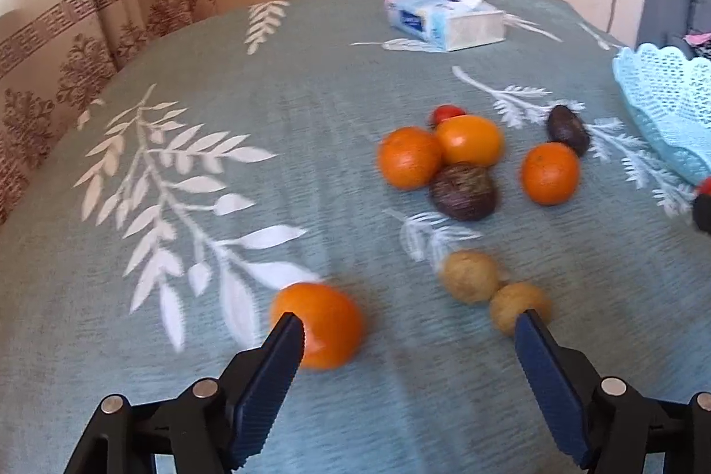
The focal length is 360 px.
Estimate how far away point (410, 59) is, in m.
0.34
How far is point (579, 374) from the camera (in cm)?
7.6
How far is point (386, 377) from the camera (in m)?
0.14
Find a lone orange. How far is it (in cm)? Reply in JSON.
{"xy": [327, 333], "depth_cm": 13.3}
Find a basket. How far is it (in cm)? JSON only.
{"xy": [700, 119], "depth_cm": 27.1}
